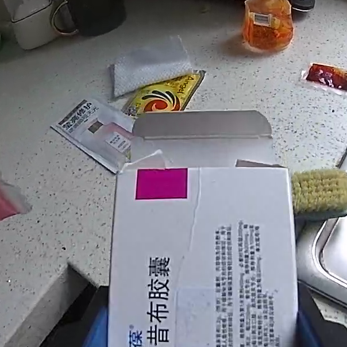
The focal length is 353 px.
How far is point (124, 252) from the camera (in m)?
0.108
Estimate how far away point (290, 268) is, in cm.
10.6
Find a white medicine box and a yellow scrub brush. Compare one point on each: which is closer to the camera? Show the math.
White medicine box: pixel (203, 299), depth: about 10.1 cm
Yellow scrub brush: pixel (321, 191), depth: about 25.1 cm
Comparison: 10.1 < 25.1
Closer to the camera: white medicine box
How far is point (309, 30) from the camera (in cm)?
43.3
